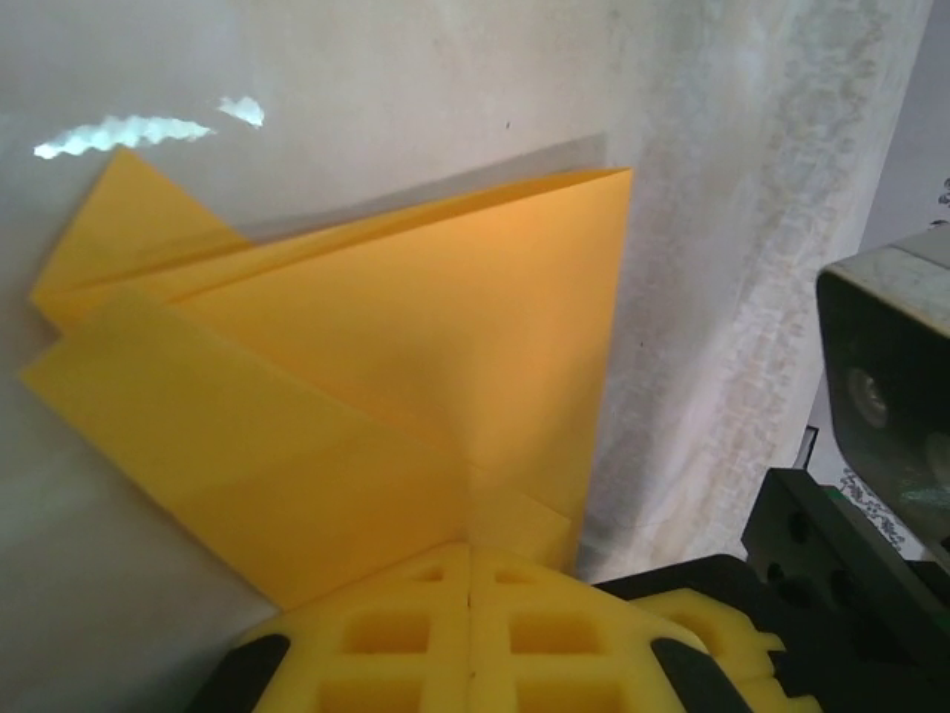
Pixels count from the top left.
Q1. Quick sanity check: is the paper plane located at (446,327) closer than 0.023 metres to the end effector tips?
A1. No.

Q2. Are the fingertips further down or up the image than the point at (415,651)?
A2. Up.

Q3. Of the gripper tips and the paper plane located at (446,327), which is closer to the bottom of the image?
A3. The gripper tips.

